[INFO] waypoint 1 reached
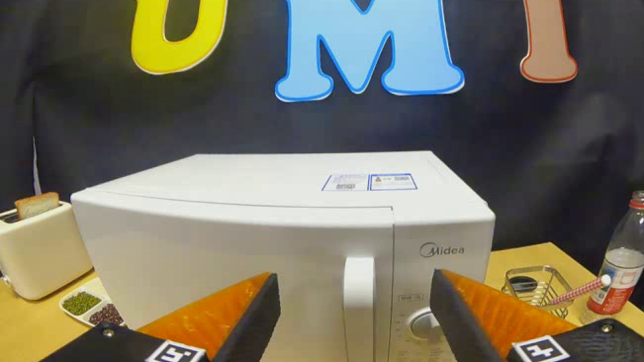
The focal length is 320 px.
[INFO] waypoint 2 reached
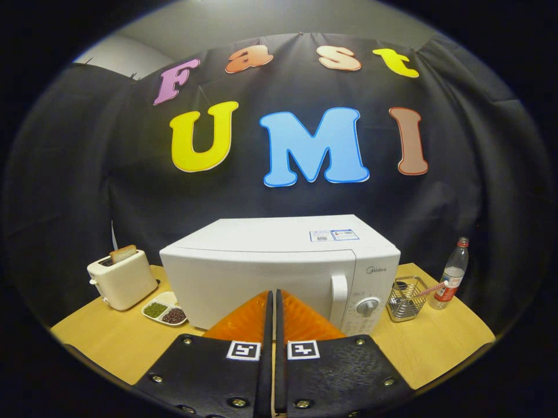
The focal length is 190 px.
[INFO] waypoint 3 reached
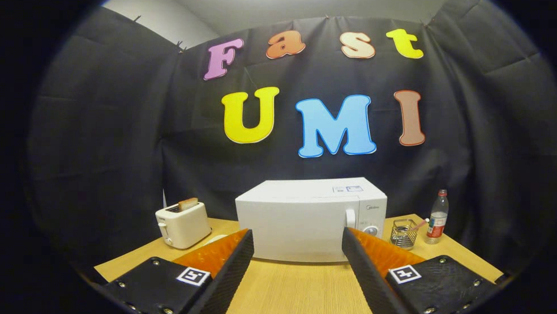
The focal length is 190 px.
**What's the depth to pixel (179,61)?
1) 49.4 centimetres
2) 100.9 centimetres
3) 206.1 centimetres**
2

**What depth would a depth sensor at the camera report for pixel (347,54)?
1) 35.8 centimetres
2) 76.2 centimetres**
2

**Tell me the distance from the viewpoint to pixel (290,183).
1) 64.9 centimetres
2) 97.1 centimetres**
1

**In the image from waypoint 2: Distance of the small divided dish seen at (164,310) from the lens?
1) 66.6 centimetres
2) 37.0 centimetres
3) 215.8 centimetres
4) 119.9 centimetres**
2

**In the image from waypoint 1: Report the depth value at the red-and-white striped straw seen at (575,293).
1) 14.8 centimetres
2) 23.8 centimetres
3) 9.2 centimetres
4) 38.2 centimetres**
2

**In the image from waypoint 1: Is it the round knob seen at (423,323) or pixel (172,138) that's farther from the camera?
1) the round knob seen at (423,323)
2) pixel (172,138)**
2

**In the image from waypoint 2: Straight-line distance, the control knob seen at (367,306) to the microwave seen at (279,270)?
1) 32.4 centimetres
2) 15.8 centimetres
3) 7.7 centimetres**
2

